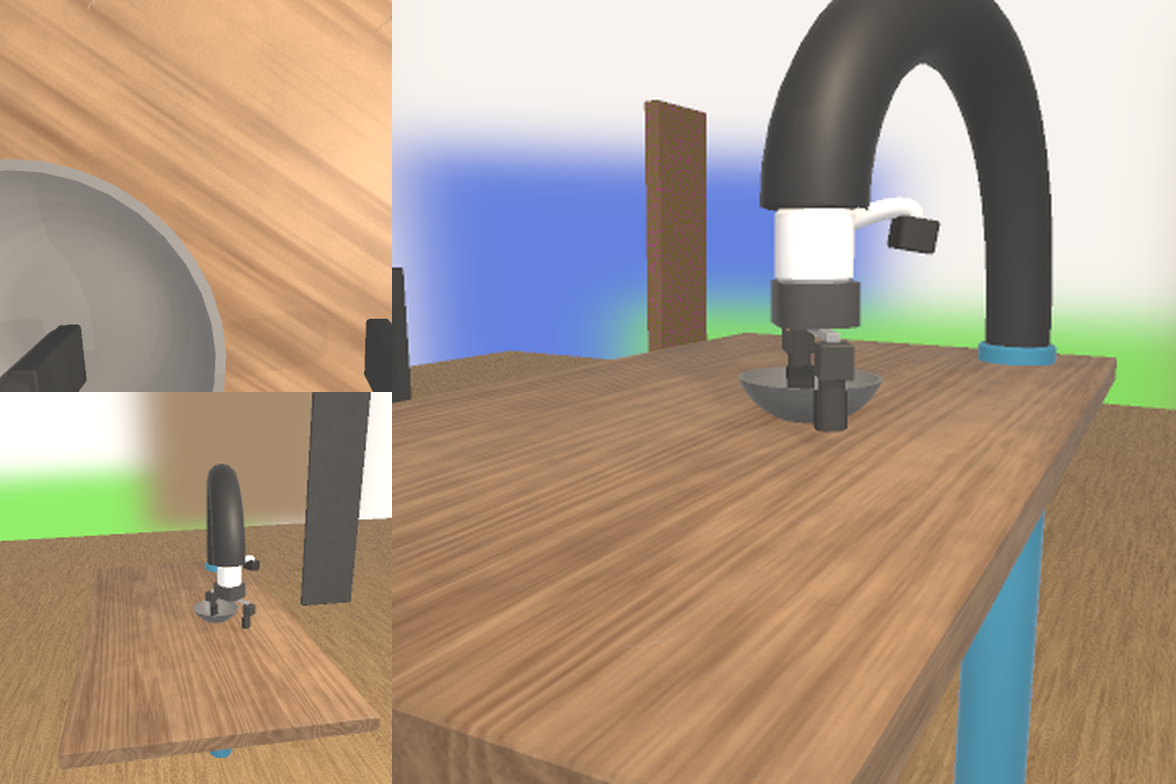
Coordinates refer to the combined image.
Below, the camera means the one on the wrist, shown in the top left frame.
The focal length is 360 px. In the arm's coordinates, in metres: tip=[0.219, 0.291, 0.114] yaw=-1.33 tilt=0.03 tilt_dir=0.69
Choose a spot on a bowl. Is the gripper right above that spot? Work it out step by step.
Bowl: at (82, 273)
Spot straight below the gripper: (227, 330)
Error right in the image ≈ -0.051 m
Error up in the image ≈ 0.024 m
Image right, in the arm's axes = (cos(yaw), sin(yaw)) = (cos(-1.33), sin(-1.33)) = (0.238, -0.971)
Image up, in the arm's axes = (-sin(yaw), cos(yaw)) = (0.971, 0.238)
Move = error right × image right + error up × image up = -0.051 × (0.238, -0.971) + 0.024 × (0.971, 0.238) = (0.011, 0.055) m
Goal = tip + move = (0.219, 0.291) + (0.011, 0.055) = (0.230, 0.346) m
Distance to move = √(0.011² + 0.055²) = 0.056 m
Lined up (within 0.02 m)? 0.056 ≥ 0.02, so no
